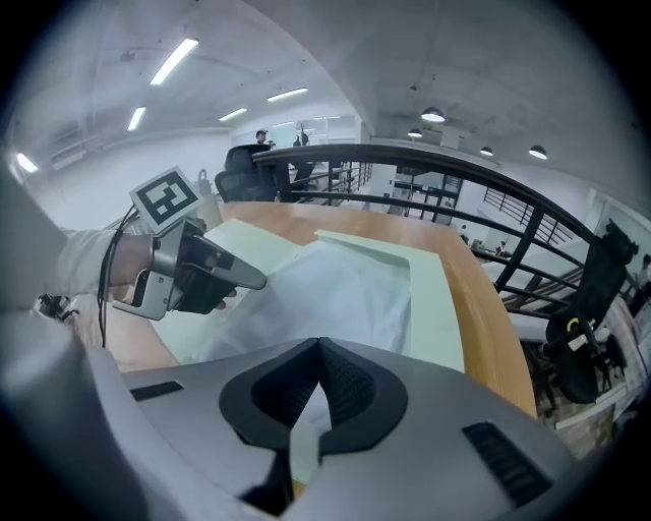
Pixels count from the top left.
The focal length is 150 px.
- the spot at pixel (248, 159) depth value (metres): 0.754
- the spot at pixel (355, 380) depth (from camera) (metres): 0.062
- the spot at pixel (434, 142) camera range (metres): 3.815
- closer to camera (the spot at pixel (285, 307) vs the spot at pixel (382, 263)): spot at pixel (285, 307)
